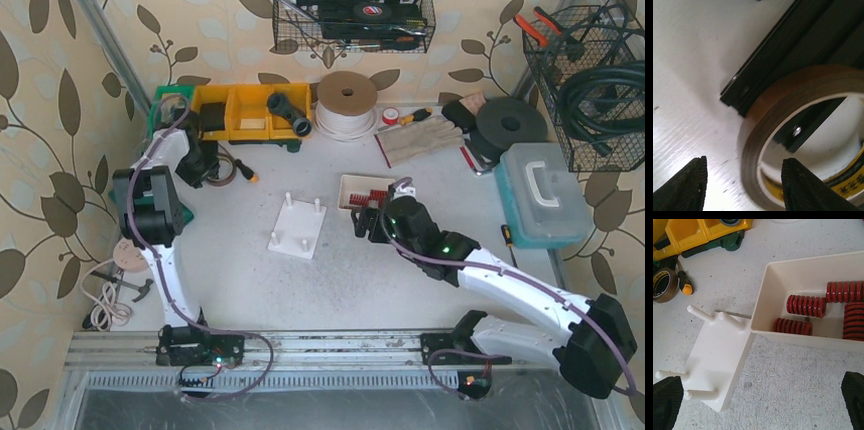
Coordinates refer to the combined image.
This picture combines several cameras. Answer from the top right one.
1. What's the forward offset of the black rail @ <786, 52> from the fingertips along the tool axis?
33 millimetres
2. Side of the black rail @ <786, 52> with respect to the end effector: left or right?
Right
